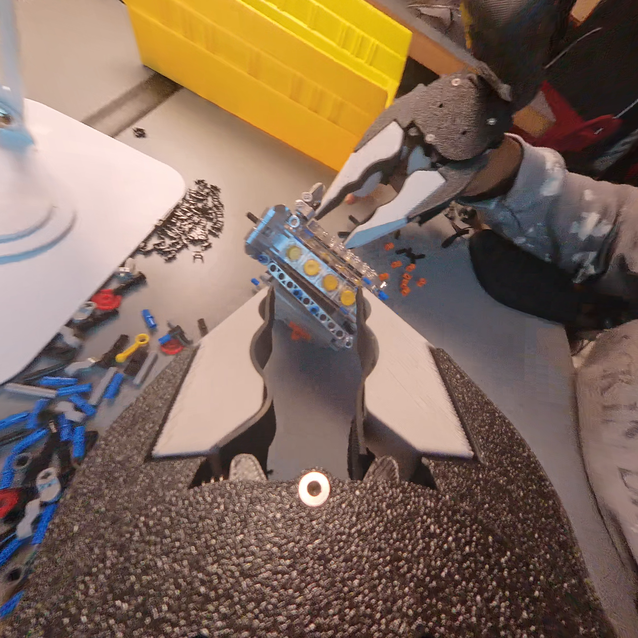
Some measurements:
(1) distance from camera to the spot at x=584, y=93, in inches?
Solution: Around 36.9 inches.
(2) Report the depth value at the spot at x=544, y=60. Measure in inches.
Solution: Around 6.6 inches.
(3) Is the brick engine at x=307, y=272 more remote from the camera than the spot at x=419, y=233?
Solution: No.
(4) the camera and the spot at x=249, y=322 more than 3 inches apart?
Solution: Yes.
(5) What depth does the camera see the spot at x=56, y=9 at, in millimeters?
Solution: Around 299 millimeters.
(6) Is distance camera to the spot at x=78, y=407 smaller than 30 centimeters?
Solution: Yes.
